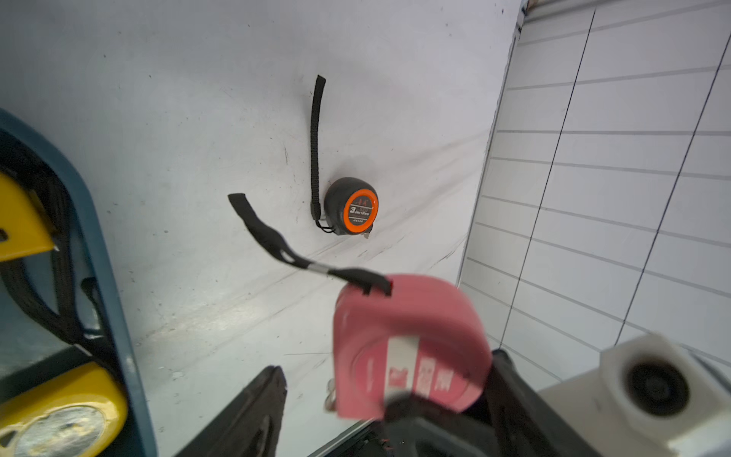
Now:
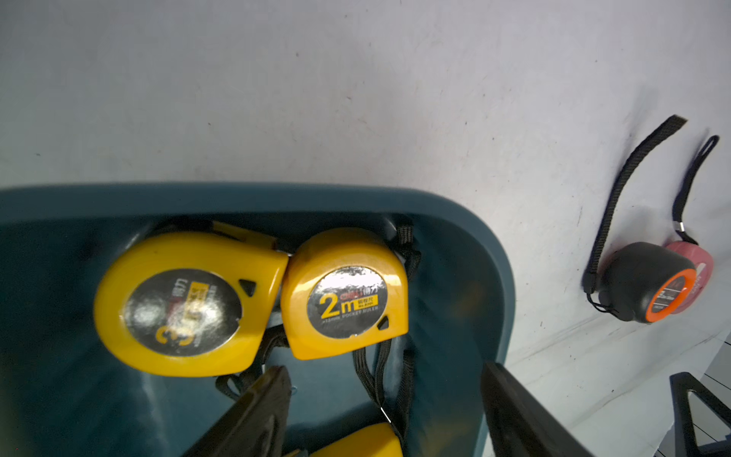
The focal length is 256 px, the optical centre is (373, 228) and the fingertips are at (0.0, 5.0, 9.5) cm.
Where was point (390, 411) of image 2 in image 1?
[94, 348]
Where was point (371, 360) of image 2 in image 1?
[50, 298]
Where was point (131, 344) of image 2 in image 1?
out of view
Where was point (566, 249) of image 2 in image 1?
[283, 183]
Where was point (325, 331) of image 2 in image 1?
out of view
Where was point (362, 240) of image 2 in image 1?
out of view
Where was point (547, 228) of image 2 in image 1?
[252, 164]
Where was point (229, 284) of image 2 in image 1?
out of view
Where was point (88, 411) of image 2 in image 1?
out of view
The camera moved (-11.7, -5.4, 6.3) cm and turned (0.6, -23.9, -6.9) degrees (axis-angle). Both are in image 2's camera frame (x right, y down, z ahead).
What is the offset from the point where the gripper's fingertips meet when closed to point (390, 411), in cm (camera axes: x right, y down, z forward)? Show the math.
In image 1: (94, 348)
Lens distortion: small
Corrected for the turn = (94, 348) rotated by (-0.6, 23.9, 6.9) degrees = (253, 299)
Disparity in x = 253 - 390 = -137 px
Pixels from centre = 253 - 373 = -120 px
Depth = (focal length * move right - pixels from centre * move ahead) / disparity = (256 * (-11.7) - (-120) * 6.3) / (-137) = (-2995.2 - (-756)) / (-137) = -2239.2 / (-137) = 16.3 cm
Right of the camera: about 1.1 cm
Down from the camera: about 10.9 cm
From the fingertips = (right, down, depth) - fingertips = (1.1, 10.9, 16.3) - (0.0, 5.0, 9.5) = (1.1, 5.9, 6.8) cm
Would the fingertips close on that exact spot? no
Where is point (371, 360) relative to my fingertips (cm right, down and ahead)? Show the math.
In image 1: (50, 298)
Lens distortion: small
Corrected for the turn = (50, 298) rotated by (-0.6, 23.9, 6.9) degrees = (234, 257)
Disparity in x = 234 - 371 = -137 px
Pixels from centre = 234 - 373 = -139 px
Depth = (focal length * move right - pixels from centre * move ahead) / disparity = (256 * (-11.7) - (-139) * 6.3) / (-137) = (-2995.2 - (-875.7)) / (-137) = -2119.5 / (-137) = 15.5 cm
Right of the camera: about -0.2 cm
Down from the camera: about 7.5 cm
From the fingertips = (right, down, depth) - fingertips = (-0.2, 7.5, 15.5) - (0.0, 5.0, 9.5) = (-0.2, 2.5, 6.0) cm
Would the fingertips close on that exact spot? no
